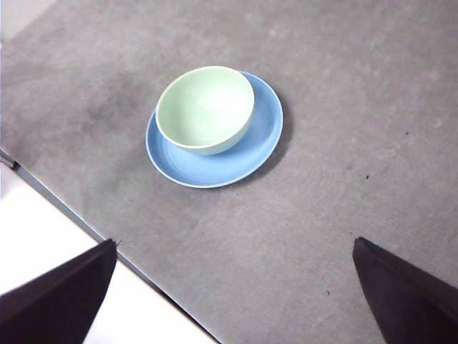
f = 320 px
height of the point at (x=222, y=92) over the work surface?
It's 31 millimeters up.

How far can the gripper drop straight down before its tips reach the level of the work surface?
The tips are 262 millimeters up.

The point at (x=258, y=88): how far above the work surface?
Its height is 20 millimeters.

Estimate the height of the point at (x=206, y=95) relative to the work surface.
Its height is 28 millimeters.

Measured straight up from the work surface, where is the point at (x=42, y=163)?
It's 0 millimeters up.

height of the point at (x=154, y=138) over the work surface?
Its height is 17 millimeters.

